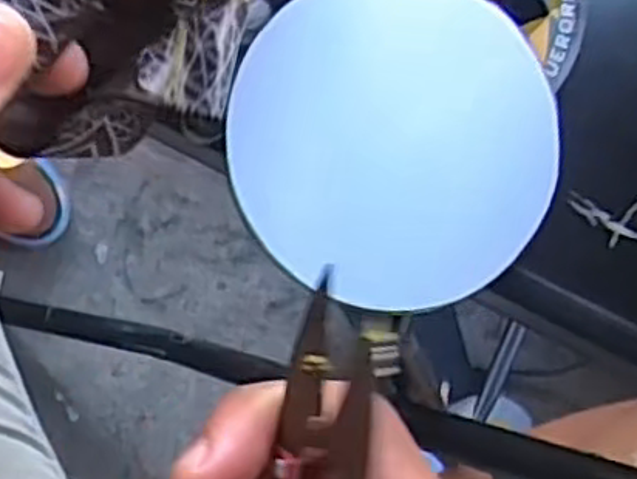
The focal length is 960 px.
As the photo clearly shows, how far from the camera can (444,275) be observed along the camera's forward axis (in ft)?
0.696

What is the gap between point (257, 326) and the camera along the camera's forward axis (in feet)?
2.993

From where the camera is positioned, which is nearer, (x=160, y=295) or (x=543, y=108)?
(x=543, y=108)

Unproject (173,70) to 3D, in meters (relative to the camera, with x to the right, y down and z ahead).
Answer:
(-0.029, -0.034, 0.195)

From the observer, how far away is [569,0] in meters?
0.237

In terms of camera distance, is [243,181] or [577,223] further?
[577,223]

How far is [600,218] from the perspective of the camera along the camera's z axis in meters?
0.231

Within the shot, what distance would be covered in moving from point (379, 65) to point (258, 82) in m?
0.027

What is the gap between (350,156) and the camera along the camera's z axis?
209 millimetres

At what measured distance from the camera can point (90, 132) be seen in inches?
7.78

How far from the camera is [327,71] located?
209 millimetres

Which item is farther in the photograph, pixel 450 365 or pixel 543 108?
pixel 450 365

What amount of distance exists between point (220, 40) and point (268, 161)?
1.05 inches

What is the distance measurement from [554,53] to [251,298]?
0.702 metres

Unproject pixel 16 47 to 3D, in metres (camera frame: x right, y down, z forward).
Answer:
(-0.049, -0.031, 0.154)

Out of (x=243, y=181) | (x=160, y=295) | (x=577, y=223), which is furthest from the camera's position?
(x=160, y=295)

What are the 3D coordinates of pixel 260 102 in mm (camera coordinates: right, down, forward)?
(-12, -29, 205)

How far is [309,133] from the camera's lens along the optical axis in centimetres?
20.7

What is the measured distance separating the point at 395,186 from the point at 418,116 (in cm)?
1.6

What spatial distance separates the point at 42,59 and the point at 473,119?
97mm

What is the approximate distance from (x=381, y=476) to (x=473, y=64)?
95mm

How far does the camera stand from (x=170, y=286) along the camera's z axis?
896 millimetres

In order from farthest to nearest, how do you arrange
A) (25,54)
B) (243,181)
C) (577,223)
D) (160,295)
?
(160,295) → (577,223) → (243,181) → (25,54)
